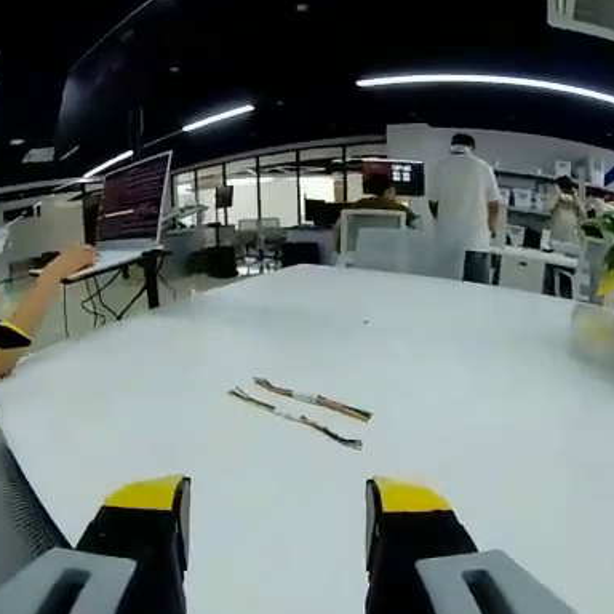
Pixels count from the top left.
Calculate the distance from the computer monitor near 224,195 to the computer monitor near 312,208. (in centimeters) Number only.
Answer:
143.3
